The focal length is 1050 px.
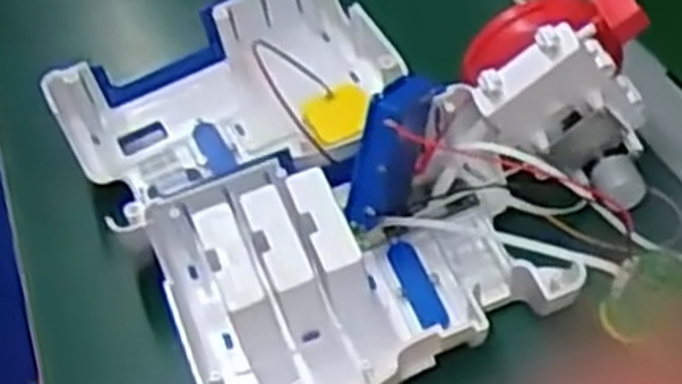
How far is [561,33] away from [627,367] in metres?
0.164

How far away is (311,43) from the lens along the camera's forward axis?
0.655m

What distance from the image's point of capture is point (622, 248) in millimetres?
510

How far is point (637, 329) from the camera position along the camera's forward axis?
20.08 inches

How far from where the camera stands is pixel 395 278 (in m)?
0.529

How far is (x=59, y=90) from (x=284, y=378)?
0.223 metres

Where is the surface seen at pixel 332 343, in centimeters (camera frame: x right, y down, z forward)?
(-0.4, 7.4, 51.8)

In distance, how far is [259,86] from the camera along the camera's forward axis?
63.9cm

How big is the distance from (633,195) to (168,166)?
26.2 cm

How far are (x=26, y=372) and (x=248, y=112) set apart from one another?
1.673 ft

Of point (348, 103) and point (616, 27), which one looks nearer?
point (616, 27)

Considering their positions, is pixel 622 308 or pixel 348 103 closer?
pixel 622 308

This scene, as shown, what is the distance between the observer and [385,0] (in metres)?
1.126

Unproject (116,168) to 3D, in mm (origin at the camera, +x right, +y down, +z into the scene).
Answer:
(-130, -14, 618)

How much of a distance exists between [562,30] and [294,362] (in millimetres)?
207

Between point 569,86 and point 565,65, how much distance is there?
0.012 m

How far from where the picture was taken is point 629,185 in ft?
1.719

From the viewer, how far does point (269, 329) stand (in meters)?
0.507

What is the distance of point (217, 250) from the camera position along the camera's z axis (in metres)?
0.493

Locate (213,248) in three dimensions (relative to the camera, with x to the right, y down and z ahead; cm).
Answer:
(-5.8, 2.6, 49.1)
